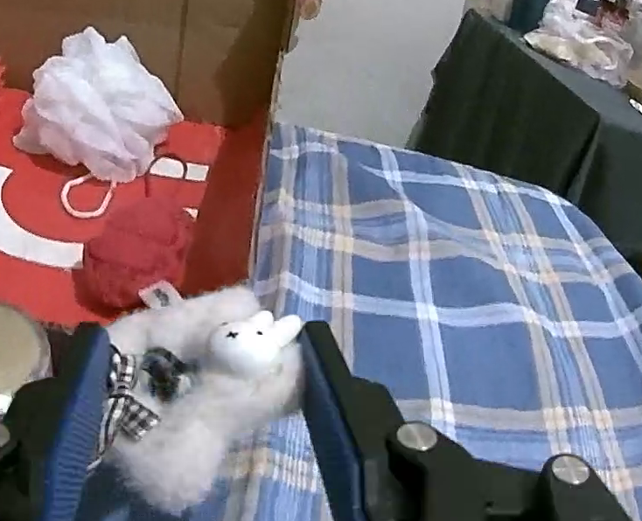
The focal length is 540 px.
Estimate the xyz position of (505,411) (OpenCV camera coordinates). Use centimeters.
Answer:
(9.1, 7.3, 24.2)

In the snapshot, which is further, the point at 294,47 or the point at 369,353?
the point at 294,47

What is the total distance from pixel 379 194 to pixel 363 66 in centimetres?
99.6

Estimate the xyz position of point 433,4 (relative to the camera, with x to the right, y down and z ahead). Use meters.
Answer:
(0.294, -0.593, 1.165)

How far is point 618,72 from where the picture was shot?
2.926 ft

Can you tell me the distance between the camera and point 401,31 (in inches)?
47.33

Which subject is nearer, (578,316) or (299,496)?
(299,496)

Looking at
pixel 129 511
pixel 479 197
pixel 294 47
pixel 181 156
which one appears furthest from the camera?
pixel 294 47

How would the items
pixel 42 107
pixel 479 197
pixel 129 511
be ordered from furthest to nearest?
pixel 479 197 → pixel 42 107 → pixel 129 511

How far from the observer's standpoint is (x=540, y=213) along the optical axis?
40.1 centimetres

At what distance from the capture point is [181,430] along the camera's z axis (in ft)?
0.339

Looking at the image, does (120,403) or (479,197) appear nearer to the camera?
(120,403)

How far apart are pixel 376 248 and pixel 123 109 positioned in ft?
0.561

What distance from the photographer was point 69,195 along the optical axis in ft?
0.922

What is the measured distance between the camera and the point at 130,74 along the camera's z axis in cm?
29.6

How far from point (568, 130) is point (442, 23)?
2.024ft

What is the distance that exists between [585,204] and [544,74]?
23.8 centimetres

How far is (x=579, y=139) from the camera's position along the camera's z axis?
26.67 inches

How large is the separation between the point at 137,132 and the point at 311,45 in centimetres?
101.6

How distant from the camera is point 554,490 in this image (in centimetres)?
7.0

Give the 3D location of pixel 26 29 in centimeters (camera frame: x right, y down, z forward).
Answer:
(-22.2, -17.8, 34.0)

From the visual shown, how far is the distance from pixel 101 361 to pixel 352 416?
5.1 cm

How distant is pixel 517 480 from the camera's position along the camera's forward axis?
0.079 metres
